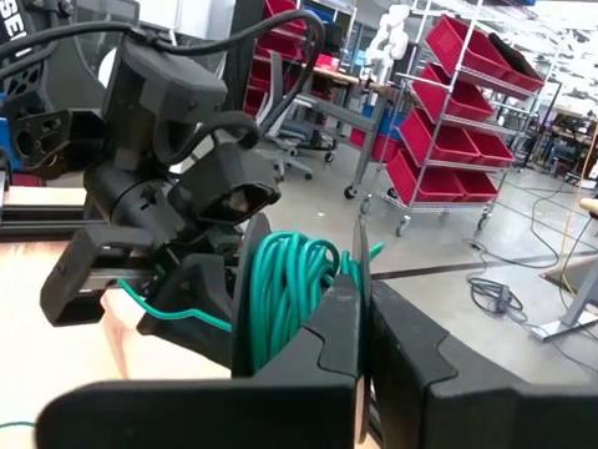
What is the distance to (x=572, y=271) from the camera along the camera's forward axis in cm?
304.3

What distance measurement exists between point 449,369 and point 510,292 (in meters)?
2.83

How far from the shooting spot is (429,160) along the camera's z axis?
2.90 m

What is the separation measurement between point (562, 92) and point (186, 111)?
20.250 feet

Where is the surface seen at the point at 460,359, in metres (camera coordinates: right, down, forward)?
(0.026, 0.022, 0.063)

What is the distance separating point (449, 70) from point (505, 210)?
92.81 inches

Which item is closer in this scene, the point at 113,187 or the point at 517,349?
the point at 113,187

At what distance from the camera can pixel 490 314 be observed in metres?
2.23

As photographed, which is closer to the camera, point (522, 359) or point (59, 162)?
point (59, 162)

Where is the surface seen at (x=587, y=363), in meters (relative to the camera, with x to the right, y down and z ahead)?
(1.495, 0.721, 1.973)

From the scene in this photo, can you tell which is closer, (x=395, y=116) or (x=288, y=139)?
(x=395, y=116)

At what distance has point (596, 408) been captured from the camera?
0.03 m

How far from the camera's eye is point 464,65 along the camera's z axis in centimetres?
266.3

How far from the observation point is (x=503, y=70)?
2831 millimetres

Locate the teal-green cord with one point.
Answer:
(287,289)

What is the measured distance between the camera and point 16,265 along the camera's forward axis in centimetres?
48.7

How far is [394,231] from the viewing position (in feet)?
10.12

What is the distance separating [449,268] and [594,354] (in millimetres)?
945
